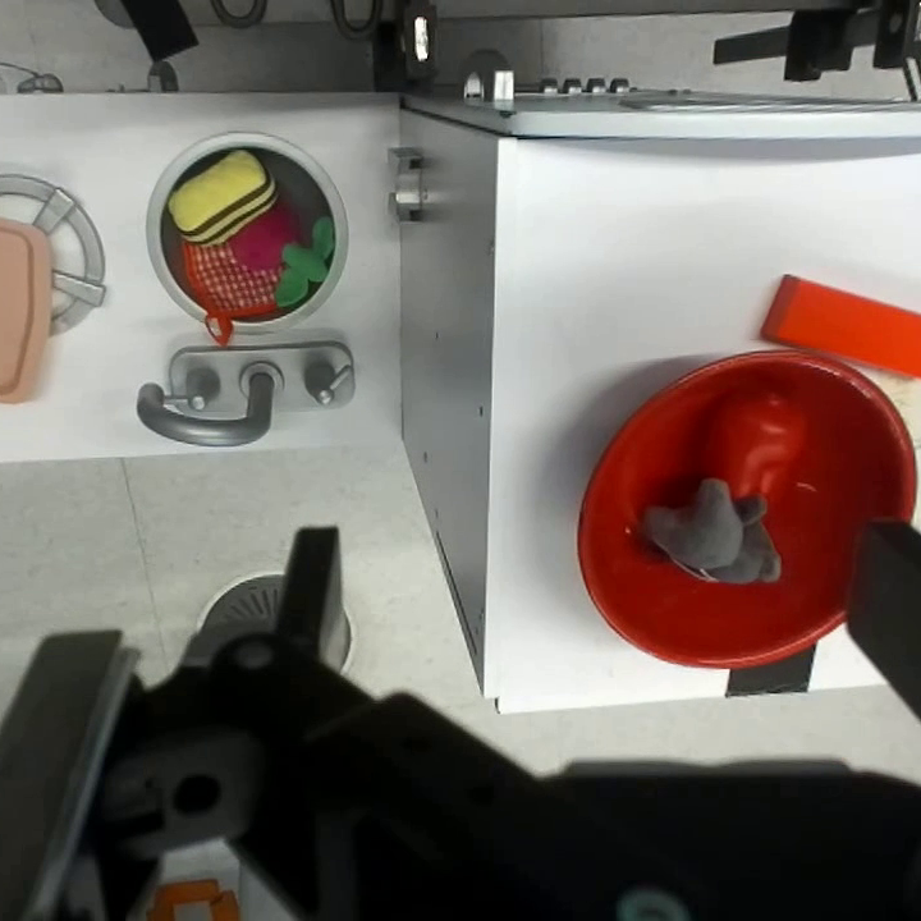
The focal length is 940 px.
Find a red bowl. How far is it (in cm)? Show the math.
Pixel: (828, 539)
Edges: (646, 652), (837, 363)
Span in pixels = √((837 - 646)² + (652 - 363)²) = 346 px
Real span ≈ 16.2 cm
Distance from the camera = focal length × real span / span in pixels = 940 × 16.2 / 346 = 44.0 cm
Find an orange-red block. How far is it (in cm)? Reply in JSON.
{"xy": [862, 328], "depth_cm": 44.7}
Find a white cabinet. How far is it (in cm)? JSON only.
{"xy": [623, 243], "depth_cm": 43.0}
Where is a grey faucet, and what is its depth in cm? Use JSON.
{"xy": [228, 429], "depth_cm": 69.3}
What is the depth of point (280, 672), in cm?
11.2
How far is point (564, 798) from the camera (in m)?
0.083
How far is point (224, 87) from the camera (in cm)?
113.7
